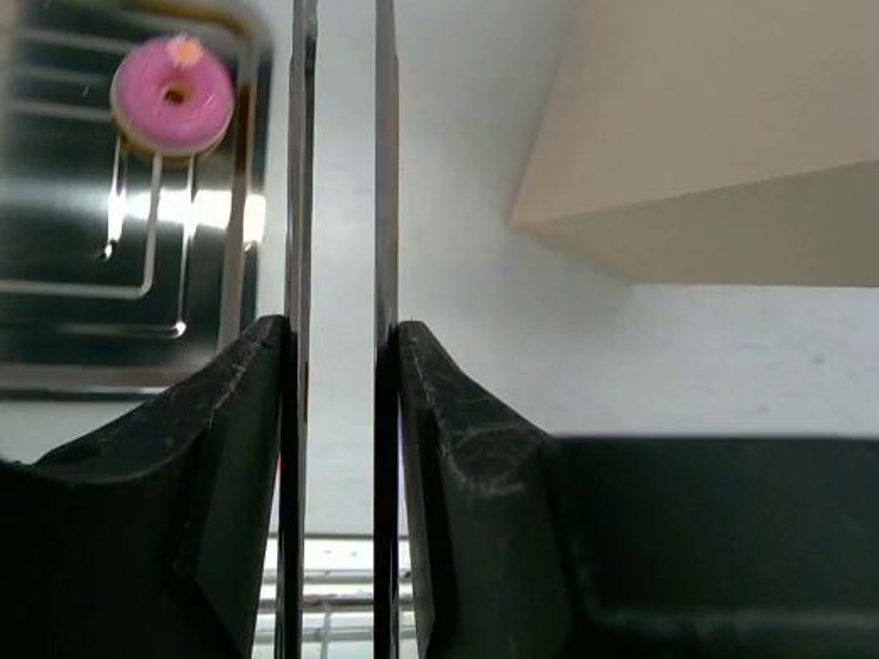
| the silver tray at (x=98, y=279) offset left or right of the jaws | 15.7 cm to the left |
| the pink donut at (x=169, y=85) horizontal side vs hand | left |
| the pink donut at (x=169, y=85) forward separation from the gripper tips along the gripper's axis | 24.1 cm |
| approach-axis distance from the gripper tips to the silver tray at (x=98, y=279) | 16.0 cm |
